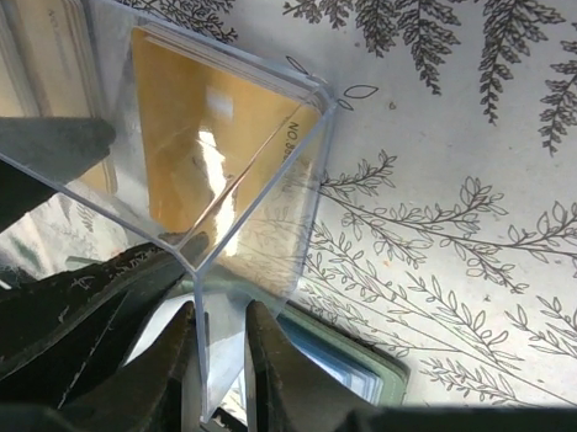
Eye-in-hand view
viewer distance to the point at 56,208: 305 mm
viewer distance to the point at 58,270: 387 mm
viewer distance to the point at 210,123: 154 mm
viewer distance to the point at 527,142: 115 mm
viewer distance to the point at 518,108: 112 mm
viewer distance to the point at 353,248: 170 mm
